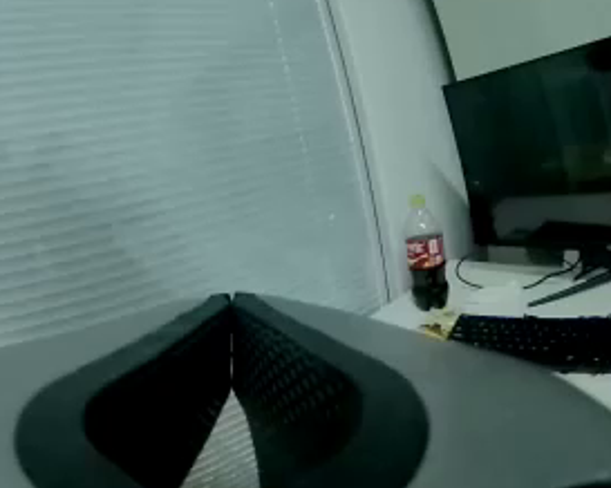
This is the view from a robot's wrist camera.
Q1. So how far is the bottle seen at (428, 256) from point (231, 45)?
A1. Estimated: 61.4 cm.

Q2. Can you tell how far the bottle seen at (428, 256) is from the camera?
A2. 74.8 cm, roughly.

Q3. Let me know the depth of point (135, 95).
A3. It's about 50.9 cm away.

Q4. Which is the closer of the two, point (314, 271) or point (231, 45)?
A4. Point (231, 45).

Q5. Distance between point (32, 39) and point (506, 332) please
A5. It comes to 98.4 cm.

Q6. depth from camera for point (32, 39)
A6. Maybe 37.8 cm.

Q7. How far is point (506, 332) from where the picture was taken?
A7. Point (506, 332) sits about 61.9 cm away.

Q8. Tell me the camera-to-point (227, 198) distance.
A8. That's 64.8 cm.

